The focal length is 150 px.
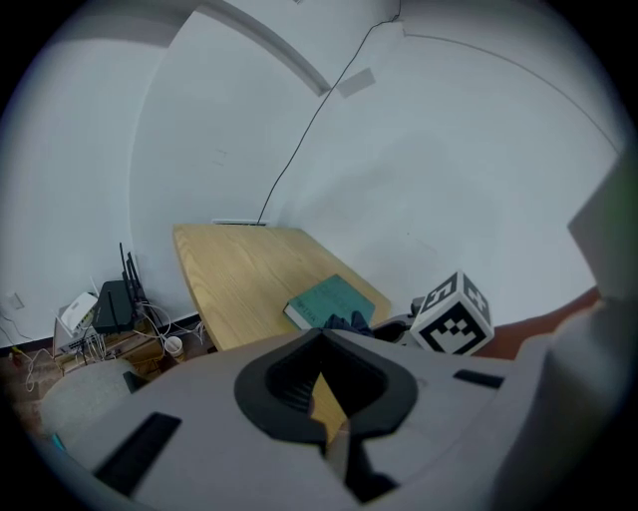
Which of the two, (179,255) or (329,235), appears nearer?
(179,255)

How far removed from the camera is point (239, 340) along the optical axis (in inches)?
8.29

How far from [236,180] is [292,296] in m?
0.555

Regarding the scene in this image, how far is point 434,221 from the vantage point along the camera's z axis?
1.630 feet

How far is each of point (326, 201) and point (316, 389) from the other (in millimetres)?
744

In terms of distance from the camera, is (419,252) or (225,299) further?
(419,252)

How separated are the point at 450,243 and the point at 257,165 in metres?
0.870

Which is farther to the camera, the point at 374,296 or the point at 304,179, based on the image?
the point at 304,179

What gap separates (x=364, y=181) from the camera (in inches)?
24.70

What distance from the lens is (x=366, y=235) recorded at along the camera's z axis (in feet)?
2.168

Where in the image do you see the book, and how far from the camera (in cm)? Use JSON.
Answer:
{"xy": [334, 299], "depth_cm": 37.7}

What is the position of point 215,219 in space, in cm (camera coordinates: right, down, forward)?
(-46.1, -16.3, 58.7)

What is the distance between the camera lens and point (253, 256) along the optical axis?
16.51 inches

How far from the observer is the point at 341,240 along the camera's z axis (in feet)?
2.409

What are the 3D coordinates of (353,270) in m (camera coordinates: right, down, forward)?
(0.166, 0.074, 0.712)

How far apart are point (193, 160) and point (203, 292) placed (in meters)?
0.488

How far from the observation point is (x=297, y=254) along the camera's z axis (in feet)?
1.884

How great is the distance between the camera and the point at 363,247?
2.225 feet
